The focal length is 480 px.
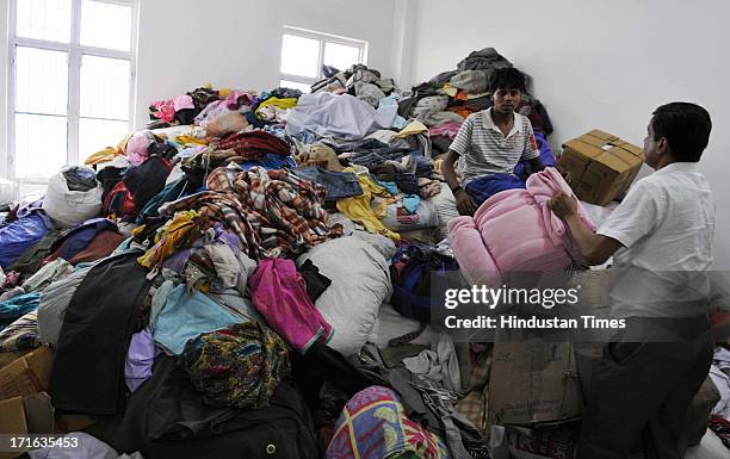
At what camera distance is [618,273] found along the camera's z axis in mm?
1474

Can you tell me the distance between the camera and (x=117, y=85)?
5133 mm

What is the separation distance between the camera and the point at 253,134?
296cm

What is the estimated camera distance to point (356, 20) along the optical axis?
19.3 ft

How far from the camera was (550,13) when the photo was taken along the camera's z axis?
3920 millimetres

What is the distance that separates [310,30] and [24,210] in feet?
12.2

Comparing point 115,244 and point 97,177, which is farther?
point 97,177

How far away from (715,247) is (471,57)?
271 cm

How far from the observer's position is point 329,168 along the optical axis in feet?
9.76

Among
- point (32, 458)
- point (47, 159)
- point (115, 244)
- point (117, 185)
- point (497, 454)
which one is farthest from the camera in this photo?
point (47, 159)

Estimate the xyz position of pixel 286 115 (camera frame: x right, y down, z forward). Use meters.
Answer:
(-0.71, -1.04, 4.36)

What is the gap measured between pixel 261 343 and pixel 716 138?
2.69m

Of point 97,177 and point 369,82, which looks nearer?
point 97,177

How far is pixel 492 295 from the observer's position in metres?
1.69

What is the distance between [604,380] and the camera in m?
1.47

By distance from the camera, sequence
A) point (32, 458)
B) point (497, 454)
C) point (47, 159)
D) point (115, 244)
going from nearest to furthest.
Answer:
point (32, 458) < point (497, 454) < point (115, 244) < point (47, 159)

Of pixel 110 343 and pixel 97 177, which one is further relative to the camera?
pixel 97 177

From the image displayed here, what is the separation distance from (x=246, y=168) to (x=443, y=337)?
1.40 meters

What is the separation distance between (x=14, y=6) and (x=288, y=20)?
8.72 ft

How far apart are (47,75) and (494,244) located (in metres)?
5.09

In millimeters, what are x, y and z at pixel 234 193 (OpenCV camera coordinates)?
(-594, -163, 2189)

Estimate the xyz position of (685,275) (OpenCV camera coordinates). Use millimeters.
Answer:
(919, 133, 1381)

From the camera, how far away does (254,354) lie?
1463mm
